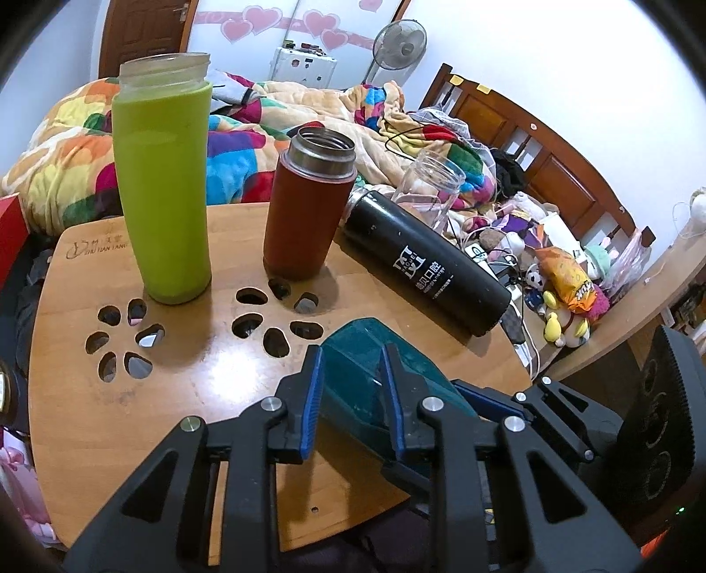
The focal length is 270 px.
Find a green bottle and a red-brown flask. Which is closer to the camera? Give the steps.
Green bottle: at (163, 194), depth ≈ 12.0 cm
Red-brown flask: at (305, 207), depth ≈ 18.7 cm
Depths: 12.0 < 18.7
Closer: green bottle
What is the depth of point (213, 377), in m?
0.168
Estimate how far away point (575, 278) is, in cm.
61.3
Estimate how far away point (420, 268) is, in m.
0.261
